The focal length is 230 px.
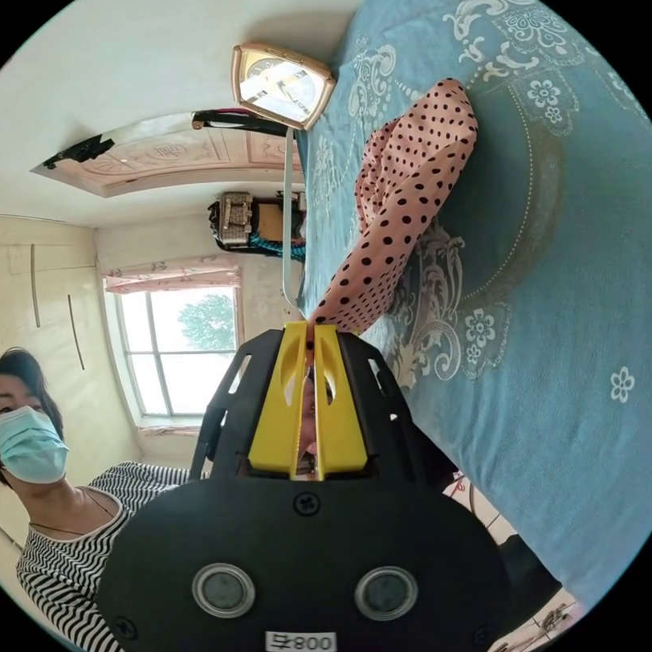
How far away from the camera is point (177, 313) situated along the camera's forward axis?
10.519 feet

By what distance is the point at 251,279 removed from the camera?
3154 millimetres

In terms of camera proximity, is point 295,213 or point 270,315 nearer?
point 295,213

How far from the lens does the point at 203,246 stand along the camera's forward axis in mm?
2816

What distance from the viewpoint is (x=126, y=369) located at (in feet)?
10.363

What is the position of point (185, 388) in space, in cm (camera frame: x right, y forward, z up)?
(-265.1, 364.0, -117.4)

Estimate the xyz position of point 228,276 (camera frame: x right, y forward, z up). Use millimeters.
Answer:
(-1390, 2994, 714)

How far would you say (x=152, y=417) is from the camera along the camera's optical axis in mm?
3511

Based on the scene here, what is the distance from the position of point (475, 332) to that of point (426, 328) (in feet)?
0.297

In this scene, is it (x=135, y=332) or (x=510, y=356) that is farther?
(x=135, y=332)

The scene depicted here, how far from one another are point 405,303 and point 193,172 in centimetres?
233.0

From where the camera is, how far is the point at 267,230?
234.0 cm

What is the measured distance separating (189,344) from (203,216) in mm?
2122

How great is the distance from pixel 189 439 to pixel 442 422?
4.695 meters

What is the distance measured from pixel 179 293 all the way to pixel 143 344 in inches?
49.33

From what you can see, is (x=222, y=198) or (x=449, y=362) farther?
(x=222, y=198)

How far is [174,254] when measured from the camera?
2.719 meters

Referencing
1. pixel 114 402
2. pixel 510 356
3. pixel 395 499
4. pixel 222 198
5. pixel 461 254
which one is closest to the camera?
pixel 395 499

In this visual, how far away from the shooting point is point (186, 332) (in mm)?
3351

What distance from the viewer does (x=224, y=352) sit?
143.05 inches

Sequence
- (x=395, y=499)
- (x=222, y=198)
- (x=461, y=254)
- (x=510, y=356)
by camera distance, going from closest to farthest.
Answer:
(x=395, y=499), (x=510, y=356), (x=461, y=254), (x=222, y=198)

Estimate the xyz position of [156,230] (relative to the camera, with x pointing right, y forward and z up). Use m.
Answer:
(-2.431, 2.538, 1.410)

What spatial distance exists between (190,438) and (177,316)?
7.610 ft
